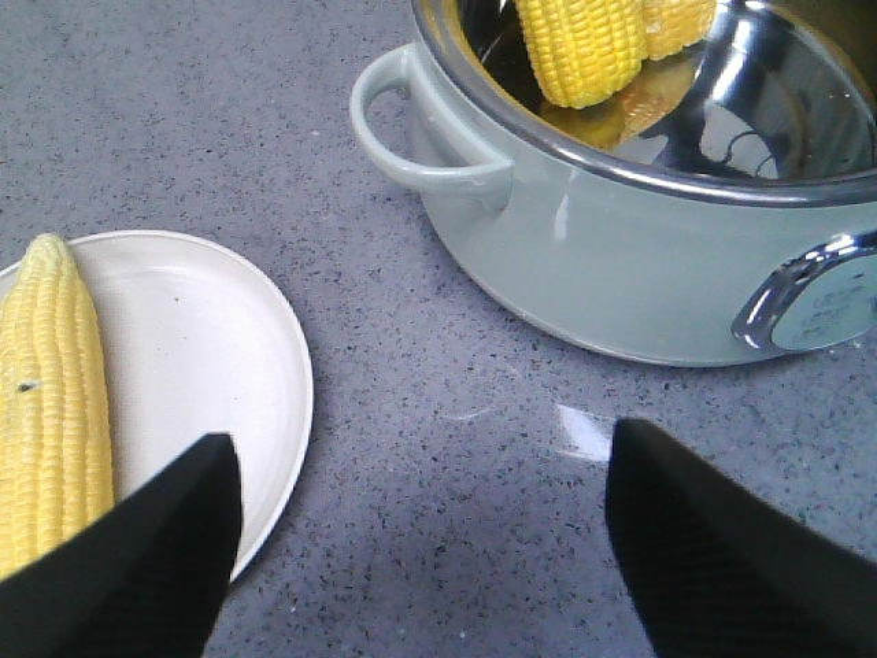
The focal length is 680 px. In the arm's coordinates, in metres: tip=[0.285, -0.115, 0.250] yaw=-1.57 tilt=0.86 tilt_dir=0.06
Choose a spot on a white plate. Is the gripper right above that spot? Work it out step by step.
White plate: at (206, 348)
Where the gripper would land: (442, 576)
Error right in the image ≈ -0.113 m
Error up in the image ≈ 0.104 m
Image right, in the arm's axes = (cos(yaw), sin(yaw)) = (cos(-1.57), sin(-1.57)) = (0.001, -1.000)
Image up, in the arm's axes = (-sin(yaw), cos(yaw)) = (1.000, 0.001)
Move = error right × image right + error up × image up = -0.113 × (0.001, -1.000) + 0.104 × (1.000, 0.001) = (0.104, 0.113) m
Goal = tip + move = (0.285, -0.115) + (0.104, 0.113) = (0.389, -0.002) m
Length of the move = √(0.104² + 0.113²) = 0.154 m
Lined up (within 0.02 m)? 0.154 ≥ 0.02, so no
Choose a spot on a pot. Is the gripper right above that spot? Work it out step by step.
Pot: at (707, 236)
Where the gripper would land: (442, 576)
Error right in the image ≈ 0.088 m
Error up in the image ≈ 0.089 m
Image right, in the arm's axes = (cos(yaw), sin(yaw)) = (cos(-1.57), sin(-1.57)) = (0.001, -1.000)
Image up, in the arm's axes = (-sin(yaw), cos(yaw)) = (1.000, 0.001)
Move = error right × image right + error up × image up = 0.088 × (0.001, -1.000) + 0.089 × (1.000, 0.001) = (0.089, -0.088) m
Goal = tip + move = (0.285, -0.115) + (0.089, -0.088) = (0.374, -0.203) m
Length of the move = √(0.089² + (-0.088)²) = 0.125 m
Lined up (within 0.02 m)? 0.125 ≥ 0.02, so no
